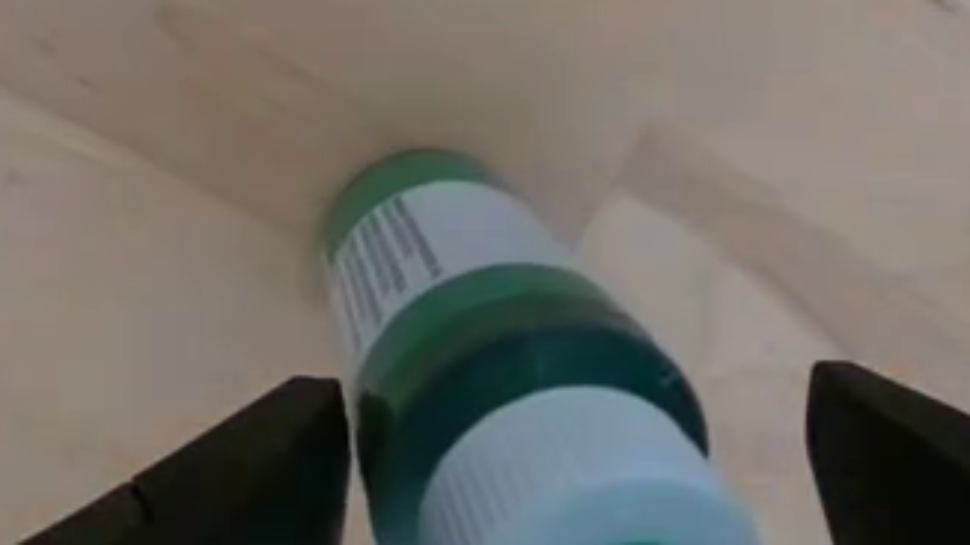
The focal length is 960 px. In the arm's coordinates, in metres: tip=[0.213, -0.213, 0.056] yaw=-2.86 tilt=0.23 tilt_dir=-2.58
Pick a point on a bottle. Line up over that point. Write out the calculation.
Bottle: at (560, 522)
Where the gripper would land: (582, 396)
Error right in the picture ≈ -0.012 m
Error up in the picture ≈ 0.006 m (measured in the arm's xy plane; from this camera angle, the point appears below the landing spot)
Picture right, in the arm's axes = (cos(yaw), sin(yaw)) = (cos(-2.86), sin(-2.86)) = (-0.961, -0.278)
Picture up, in the arm's axes = (-sin(yaw), cos(yaw)) = (0.278, -0.961)
Move = error right × picture right + error up × picture up = -0.012 × (-0.961, -0.278) + 0.006 × (0.278, -0.961) = (0.013, -0.002) m
New position = tip + move = (0.213, -0.213) + (0.013, -0.002) = (0.226, -0.215) m
Length of the move = √(0.013² + (-0.002)²) = 0.013 m
Lined up already (within 0.02 m)? 0.013 < 0.02, so yes
